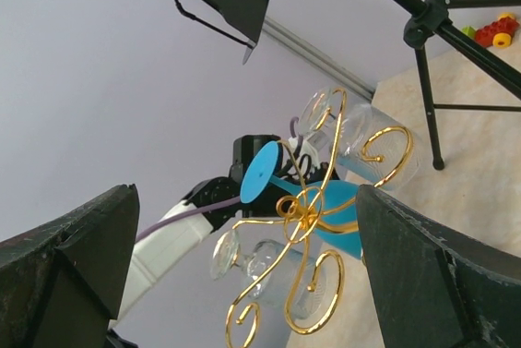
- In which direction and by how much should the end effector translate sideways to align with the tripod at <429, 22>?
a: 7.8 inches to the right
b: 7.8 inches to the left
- a
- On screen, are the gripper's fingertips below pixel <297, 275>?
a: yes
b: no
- b
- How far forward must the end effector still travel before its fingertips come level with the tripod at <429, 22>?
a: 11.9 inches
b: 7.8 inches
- a
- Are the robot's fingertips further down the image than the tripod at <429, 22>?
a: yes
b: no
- a
